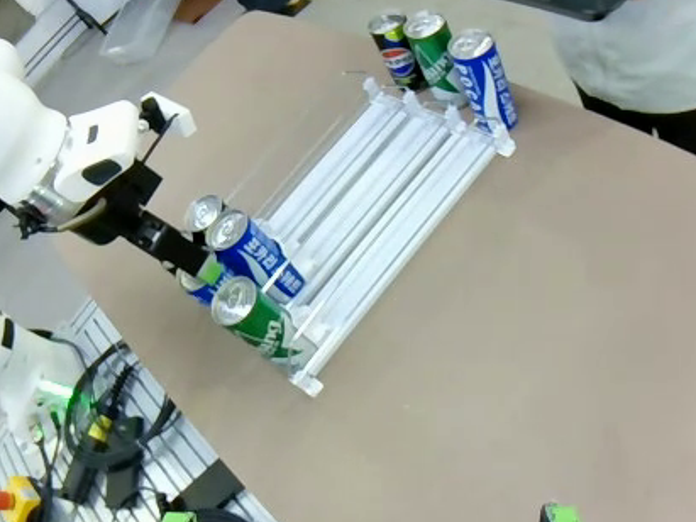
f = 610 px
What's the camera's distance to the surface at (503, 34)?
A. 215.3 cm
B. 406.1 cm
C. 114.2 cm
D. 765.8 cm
A. 215.3 cm
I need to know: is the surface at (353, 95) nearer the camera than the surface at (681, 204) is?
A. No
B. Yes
A. No
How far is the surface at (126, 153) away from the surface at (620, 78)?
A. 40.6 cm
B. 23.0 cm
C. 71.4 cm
C. 71.4 cm
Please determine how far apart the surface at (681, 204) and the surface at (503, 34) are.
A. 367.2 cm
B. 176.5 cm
B. 176.5 cm
